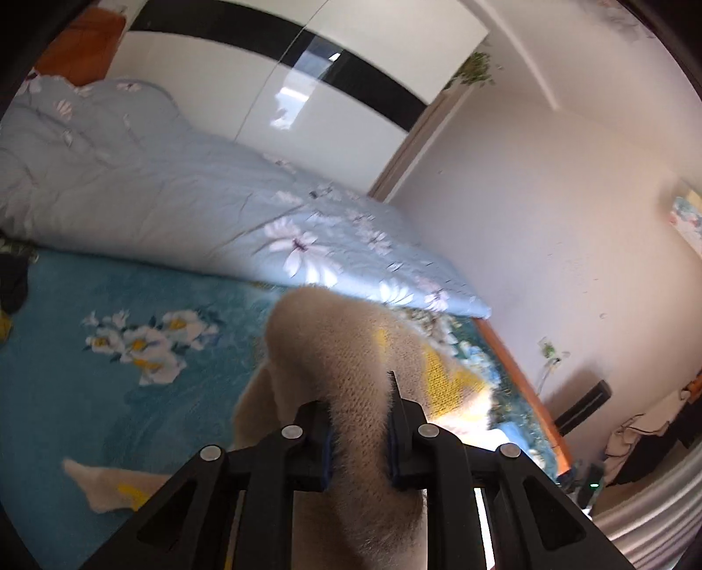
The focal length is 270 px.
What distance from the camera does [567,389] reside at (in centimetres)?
145.9

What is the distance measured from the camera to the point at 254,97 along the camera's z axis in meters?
1.106

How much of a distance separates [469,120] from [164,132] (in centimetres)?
320.3

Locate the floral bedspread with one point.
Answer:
(79, 408)

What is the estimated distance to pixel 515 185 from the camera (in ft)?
6.594

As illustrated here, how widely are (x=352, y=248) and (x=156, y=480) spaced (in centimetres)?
70.5

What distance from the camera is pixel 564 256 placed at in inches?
63.64

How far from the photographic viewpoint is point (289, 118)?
4.218ft

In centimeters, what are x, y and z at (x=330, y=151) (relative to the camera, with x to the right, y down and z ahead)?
(-16.3, -101.9, 154.3)

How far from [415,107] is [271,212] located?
60.79 inches

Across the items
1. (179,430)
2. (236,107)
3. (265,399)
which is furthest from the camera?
(236,107)

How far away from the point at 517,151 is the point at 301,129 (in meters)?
2.089

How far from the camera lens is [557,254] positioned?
166.9 centimetres

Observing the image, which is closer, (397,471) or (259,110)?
(397,471)

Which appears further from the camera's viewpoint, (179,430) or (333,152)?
(333,152)

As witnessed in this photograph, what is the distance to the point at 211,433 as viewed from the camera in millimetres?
267

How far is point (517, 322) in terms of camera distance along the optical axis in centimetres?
189.2

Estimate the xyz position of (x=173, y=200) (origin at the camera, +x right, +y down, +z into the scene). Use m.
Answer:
(-0.402, -0.235, 0.461)

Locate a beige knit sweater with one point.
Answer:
[333,350]
